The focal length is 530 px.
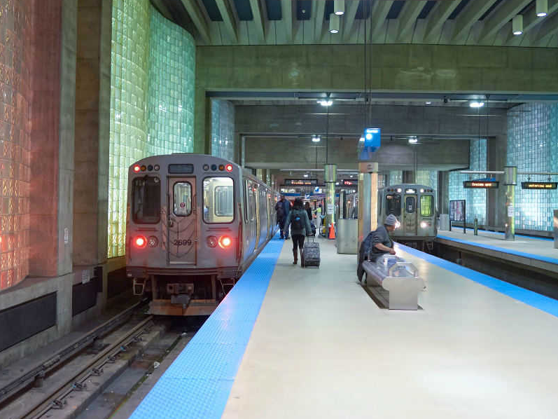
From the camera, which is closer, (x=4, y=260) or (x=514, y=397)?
(x=514, y=397)

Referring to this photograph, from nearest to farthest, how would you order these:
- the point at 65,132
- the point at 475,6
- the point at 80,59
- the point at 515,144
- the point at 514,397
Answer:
the point at 514,397 < the point at 65,132 < the point at 80,59 < the point at 475,6 < the point at 515,144

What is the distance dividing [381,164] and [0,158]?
27.8 m

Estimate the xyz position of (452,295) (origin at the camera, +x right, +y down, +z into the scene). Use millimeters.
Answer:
(2752, 1358, 8320)

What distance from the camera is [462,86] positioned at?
18425 mm

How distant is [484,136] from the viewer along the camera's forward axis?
28.6m

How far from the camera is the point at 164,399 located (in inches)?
145

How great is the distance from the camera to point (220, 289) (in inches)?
390

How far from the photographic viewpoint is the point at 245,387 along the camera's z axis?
3929 millimetres

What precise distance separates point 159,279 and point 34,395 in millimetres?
3961

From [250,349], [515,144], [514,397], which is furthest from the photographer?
[515,144]

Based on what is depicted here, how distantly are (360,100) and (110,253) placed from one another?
15927mm

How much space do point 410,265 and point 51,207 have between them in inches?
217

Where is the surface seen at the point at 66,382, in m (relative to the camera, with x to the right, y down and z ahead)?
(-2.56, 2.08, 6.36)

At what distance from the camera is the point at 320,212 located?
30.5 metres

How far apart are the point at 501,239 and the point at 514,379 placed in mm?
18580

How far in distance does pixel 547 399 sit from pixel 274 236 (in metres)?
21.8

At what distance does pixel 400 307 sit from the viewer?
277 inches

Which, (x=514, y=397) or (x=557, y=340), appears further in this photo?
(x=557, y=340)

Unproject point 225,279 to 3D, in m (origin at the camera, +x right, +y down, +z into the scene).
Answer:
(-0.99, 1.31, 9.78)

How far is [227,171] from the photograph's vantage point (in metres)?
9.71

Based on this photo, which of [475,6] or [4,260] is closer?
[4,260]

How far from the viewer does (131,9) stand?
12.5 m
